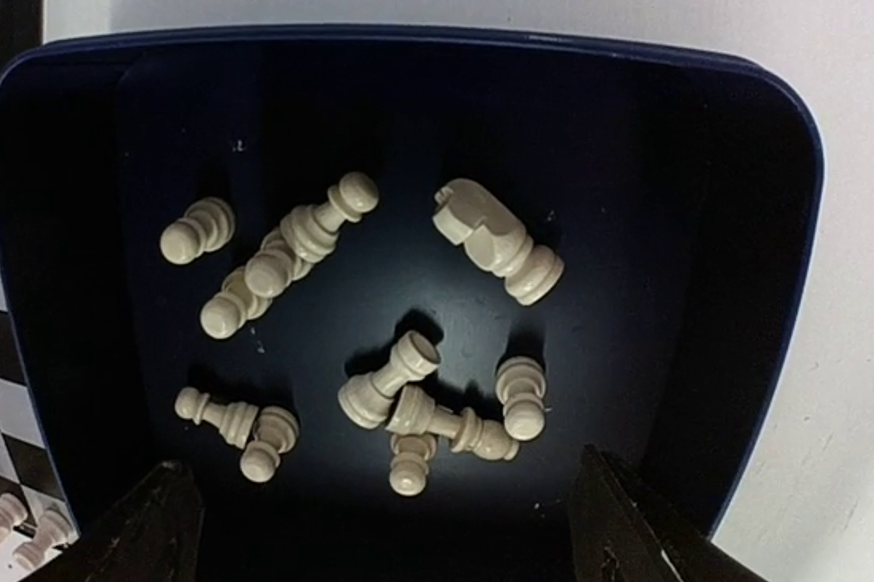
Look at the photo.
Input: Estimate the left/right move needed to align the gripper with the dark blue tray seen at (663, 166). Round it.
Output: right 3 inches
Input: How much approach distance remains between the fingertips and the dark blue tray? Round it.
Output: 3 inches
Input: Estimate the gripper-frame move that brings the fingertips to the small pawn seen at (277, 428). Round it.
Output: left 1 inch; down 2 inches; forward 2 inches
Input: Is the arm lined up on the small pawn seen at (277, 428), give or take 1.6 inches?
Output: no
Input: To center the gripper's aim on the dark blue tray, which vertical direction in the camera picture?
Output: up
